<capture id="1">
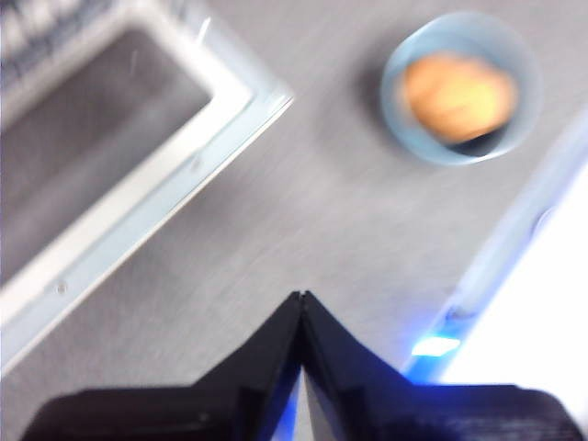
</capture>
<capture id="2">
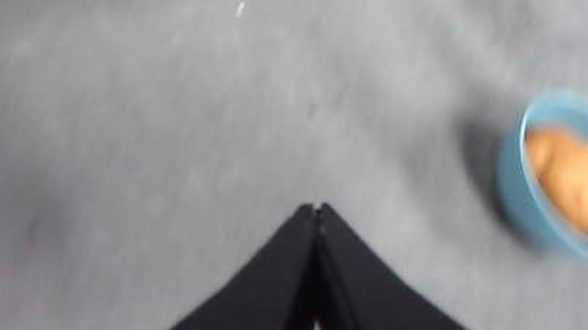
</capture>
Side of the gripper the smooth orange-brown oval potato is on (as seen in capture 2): right
